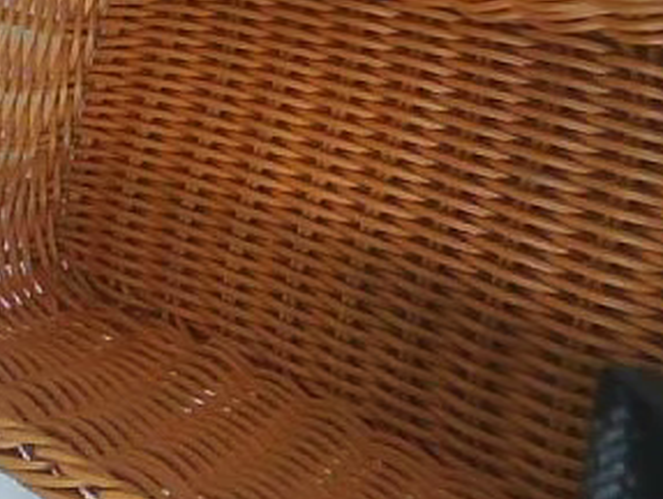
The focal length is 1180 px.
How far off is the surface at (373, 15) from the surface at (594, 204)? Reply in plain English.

Roughly 8.5 centimeters in a straight line.

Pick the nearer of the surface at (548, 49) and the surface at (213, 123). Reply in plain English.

The nearer one is the surface at (548, 49).

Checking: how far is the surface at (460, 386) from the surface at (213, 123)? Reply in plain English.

It's about 11.2 centimeters.

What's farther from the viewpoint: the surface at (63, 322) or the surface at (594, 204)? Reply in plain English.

The surface at (63, 322) sits farther back.

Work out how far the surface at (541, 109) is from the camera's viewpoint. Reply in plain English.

The depth is 32.5 centimeters.

